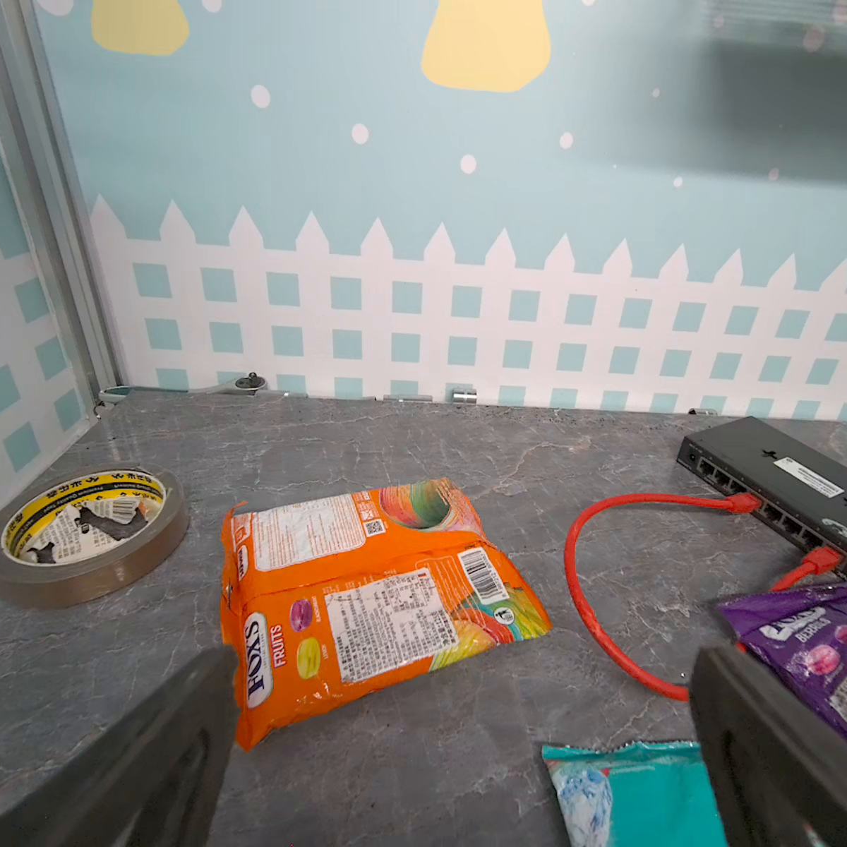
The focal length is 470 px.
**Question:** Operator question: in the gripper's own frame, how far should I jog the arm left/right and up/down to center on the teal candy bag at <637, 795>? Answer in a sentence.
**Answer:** Move the gripper 7.2 centimeters to the right and 12.8 centimeters down.

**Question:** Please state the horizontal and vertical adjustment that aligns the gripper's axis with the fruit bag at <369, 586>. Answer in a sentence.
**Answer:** To line the gripper up with the fruit bag at <369, 586> in its own frame, it should move 5.0 centimeters to the left and 11.3 centimeters down.

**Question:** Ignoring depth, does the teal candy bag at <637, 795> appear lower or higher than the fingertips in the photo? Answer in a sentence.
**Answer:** In the photo, the teal candy bag at <637, 795> appears lower than the fingertips.

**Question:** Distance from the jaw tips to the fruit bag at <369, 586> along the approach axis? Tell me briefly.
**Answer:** Looks like 13.1 centimeters.

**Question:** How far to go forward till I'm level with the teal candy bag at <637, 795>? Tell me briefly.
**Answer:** 4.2 centimeters along the approach axis.

